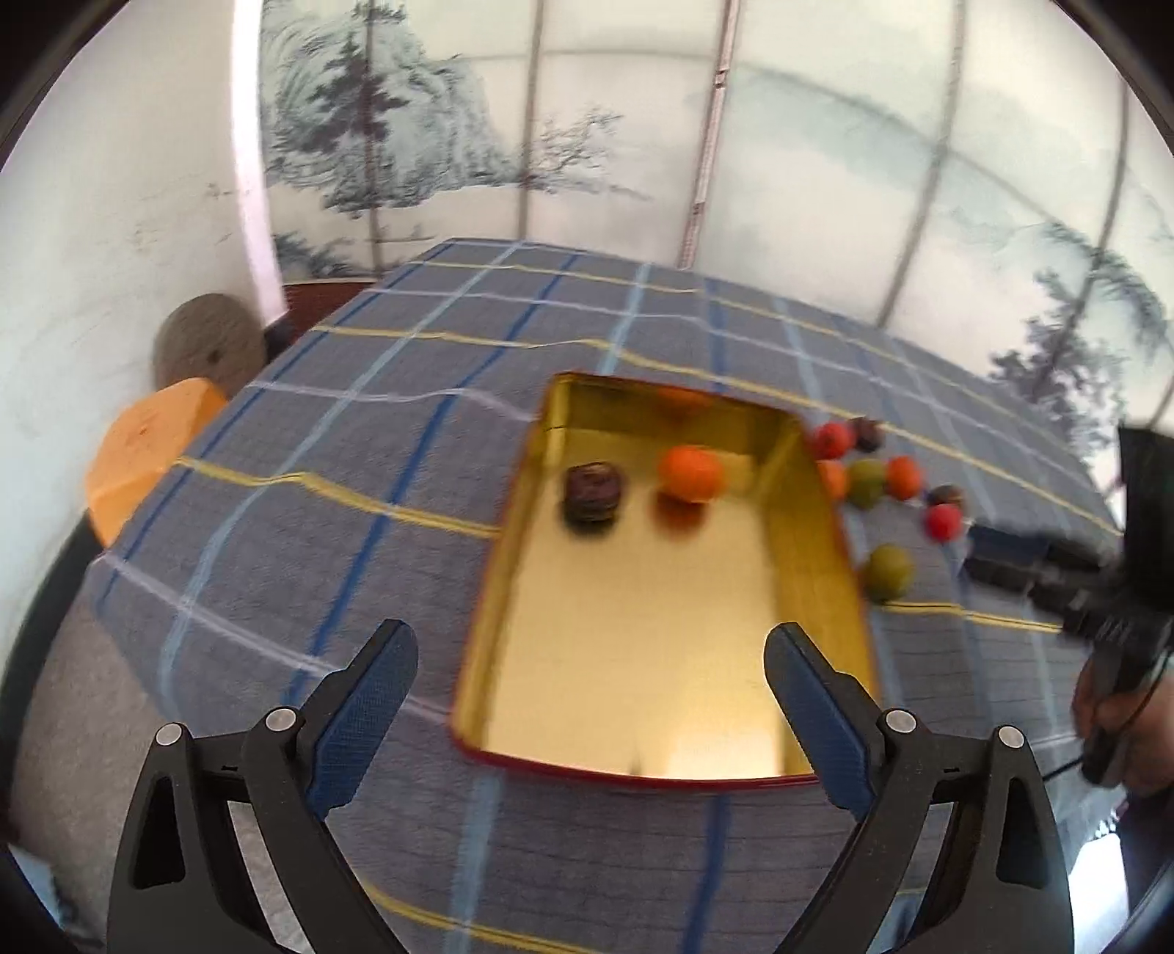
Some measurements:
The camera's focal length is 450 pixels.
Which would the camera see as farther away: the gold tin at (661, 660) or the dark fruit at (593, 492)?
The dark fruit.

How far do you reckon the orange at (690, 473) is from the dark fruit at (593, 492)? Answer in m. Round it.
0.06 m.

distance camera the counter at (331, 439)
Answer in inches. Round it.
12 in.

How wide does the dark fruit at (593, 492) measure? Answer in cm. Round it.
3 cm.

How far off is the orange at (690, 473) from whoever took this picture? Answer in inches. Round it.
10 in.

